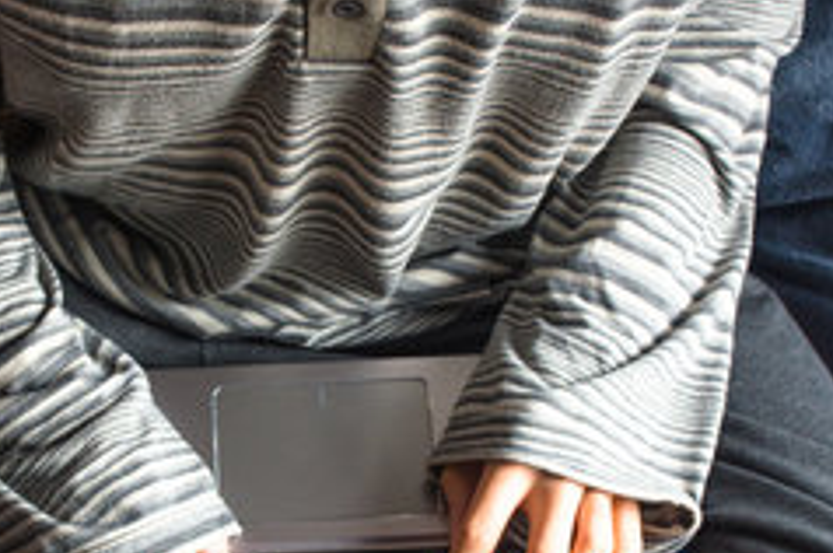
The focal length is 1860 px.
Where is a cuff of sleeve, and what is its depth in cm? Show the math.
Pixel: (596, 446)
Edge pixels: (456, 407), (708, 470)
Apparent size = sqrt((708 - 456)**2 + (470 - 407)**2) = 260 px
True size ~ 10.9 cm
Distance from the camera = focal length * true size / apparent size = 1860 * 10.9 / 260 = 78.0 cm
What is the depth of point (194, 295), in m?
0.87
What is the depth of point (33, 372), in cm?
78.8
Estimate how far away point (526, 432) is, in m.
0.77
